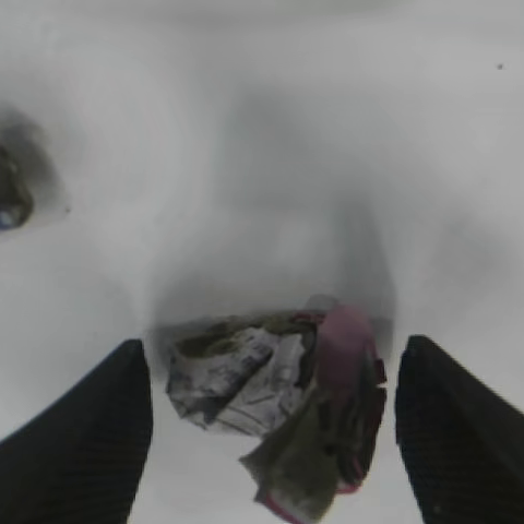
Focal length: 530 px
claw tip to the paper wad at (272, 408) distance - 1.2 cm
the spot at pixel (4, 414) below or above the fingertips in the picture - below
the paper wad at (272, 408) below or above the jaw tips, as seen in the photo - below
